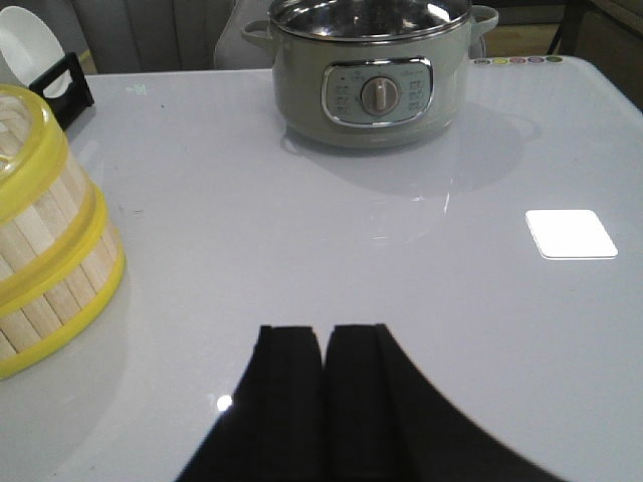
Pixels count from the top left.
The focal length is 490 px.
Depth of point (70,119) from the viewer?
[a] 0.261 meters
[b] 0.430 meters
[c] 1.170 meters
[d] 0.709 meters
[d]
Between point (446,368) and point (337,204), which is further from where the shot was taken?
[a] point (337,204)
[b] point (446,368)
[a]
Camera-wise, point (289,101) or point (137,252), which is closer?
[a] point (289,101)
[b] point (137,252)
[b]
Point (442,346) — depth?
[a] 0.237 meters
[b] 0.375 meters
[b]
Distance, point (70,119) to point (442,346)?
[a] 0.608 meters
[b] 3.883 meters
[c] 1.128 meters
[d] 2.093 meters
[a]
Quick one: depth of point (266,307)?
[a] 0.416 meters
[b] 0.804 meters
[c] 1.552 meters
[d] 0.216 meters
[a]
